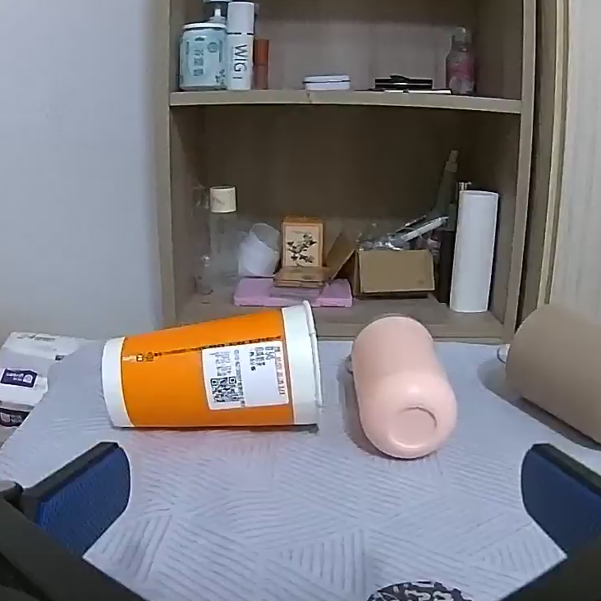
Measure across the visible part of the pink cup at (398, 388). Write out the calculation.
Real size ~ 5.5 cm
Edges: (358, 404), (442, 371)
Size in pixels = sqrt((442 - 358)**2 + (404 - 371)**2) = 90 px
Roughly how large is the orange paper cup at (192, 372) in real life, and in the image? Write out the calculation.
Real size ~ 13.7 cm
Edges: (103, 381), (319, 361)
Size in pixels = sqrt((319 - 103)**2 + (381 - 361)**2) = 217 px
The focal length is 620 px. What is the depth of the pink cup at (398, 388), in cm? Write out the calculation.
Depth = focal length * real size / size in pixels = 620 * 5.5 / 90 = 37.9 cm
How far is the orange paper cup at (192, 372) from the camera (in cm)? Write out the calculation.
Depth = focal length * real size / size in pixels = 620 * 13.7 / 217 = 39.1 cm
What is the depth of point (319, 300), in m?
0.91
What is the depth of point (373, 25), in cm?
97.2
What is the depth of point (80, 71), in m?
1.06
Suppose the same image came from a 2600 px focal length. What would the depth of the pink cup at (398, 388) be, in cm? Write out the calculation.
Depth = focal length * real size / size in pixels = 2600 * 5.5 / 90 = 158.9 cm
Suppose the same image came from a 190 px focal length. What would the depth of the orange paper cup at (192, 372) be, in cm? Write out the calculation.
Depth = focal length * real size / size in pixels = 190 * 13.7 / 217 = 12.0 cm
